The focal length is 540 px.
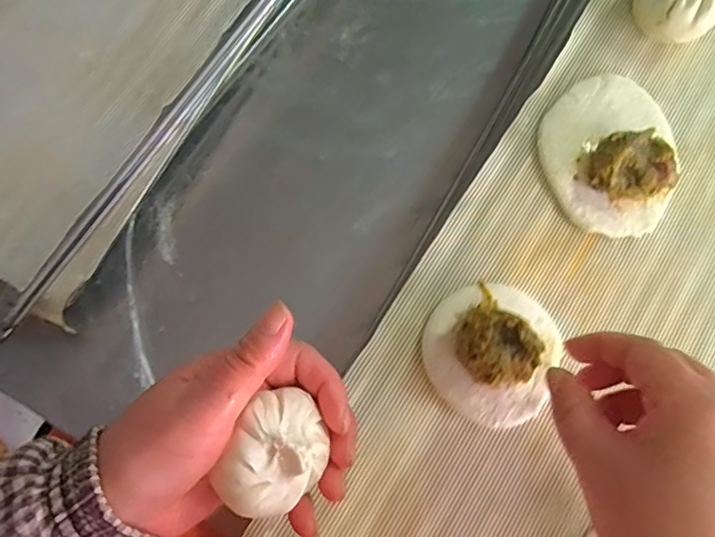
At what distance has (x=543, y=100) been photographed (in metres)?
0.363

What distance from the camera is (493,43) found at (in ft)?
1.579

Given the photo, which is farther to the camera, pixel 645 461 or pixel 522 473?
pixel 522 473

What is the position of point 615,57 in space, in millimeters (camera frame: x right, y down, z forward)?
(182, -148, 383)

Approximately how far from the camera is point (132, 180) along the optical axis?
0.373 meters

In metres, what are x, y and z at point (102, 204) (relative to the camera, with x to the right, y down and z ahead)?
(-0.167, -0.042, 0.358)

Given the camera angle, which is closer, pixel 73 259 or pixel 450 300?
pixel 450 300

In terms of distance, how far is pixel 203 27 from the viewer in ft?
1.311

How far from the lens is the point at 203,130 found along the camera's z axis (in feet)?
1.495

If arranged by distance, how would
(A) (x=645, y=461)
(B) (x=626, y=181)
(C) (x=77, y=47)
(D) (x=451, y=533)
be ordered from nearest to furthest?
(A) (x=645, y=461) → (D) (x=451, y=533) → (B) (x=626, y=181) → (C) (x=77, y=47)

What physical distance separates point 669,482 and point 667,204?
0.694ft

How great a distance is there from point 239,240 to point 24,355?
0.559 ft

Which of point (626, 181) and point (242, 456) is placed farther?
point (626, 181)

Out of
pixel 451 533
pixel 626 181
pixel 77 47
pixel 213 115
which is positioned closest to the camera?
pixel 451 533

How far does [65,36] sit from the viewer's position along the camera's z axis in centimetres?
39.0

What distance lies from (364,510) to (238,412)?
0.114 metres

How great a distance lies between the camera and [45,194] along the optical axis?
1.166 ft

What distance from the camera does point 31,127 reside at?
37.2 centimetres

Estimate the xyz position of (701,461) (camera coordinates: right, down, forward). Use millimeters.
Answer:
(127, 71, 201)

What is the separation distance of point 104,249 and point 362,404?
8.27 inches

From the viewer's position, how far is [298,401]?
0.237m

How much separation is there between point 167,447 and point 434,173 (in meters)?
0.304

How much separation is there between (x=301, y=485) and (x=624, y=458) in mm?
131
